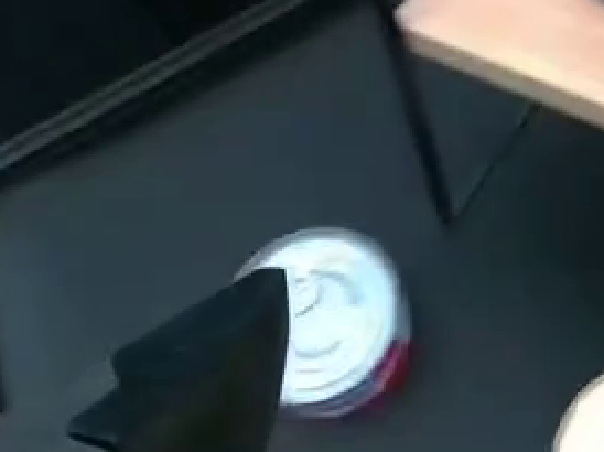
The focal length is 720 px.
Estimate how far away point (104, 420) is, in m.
0.061
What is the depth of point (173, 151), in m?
0.453
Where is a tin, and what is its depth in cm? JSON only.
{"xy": [349, 314], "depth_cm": 32.9}
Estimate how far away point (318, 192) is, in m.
0.411
